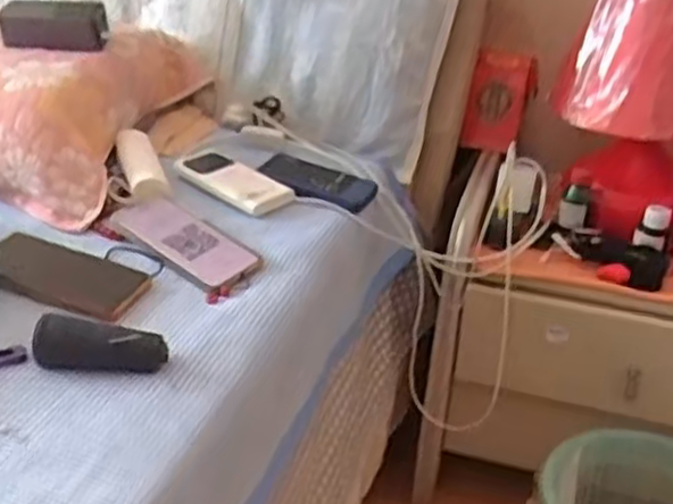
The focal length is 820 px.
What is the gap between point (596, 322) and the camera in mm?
1026

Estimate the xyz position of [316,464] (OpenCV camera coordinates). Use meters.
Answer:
(-0.021, 0.226, 0.873)

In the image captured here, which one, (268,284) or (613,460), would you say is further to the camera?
(613,460)

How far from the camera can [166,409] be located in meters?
0.66

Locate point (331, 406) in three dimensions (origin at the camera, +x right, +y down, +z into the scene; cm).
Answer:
(-0.6, 17.1, 90.7)

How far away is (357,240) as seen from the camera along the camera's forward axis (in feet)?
3.15

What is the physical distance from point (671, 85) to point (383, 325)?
46.4 centimetres

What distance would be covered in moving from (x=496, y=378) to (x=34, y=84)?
690 mm

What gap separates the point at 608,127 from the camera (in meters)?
1.07

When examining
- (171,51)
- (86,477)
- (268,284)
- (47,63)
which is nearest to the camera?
(86,477)

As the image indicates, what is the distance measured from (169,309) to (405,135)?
48.6 centimetres

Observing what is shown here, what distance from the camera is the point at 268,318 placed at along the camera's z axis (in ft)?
2.59

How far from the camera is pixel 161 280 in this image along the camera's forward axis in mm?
809

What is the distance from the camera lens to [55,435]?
61.8 cm

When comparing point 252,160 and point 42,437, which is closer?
point 42,437

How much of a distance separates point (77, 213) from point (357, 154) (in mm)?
382

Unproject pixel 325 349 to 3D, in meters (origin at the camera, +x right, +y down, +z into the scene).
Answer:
(-0.012, 0.104, 0.879)

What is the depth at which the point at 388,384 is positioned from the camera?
1.12 metres

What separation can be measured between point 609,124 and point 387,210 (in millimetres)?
312

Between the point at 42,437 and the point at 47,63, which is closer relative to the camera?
the point at 42,437

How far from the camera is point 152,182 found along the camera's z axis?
92.0cm

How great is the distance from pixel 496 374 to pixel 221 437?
0.52 meters

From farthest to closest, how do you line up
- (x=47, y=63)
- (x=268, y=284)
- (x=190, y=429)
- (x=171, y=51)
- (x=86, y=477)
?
(x=171, y=51) > (x=47, y=63) > (x=268, y=284) > (x=190, y=429) > (x=86, y=477)
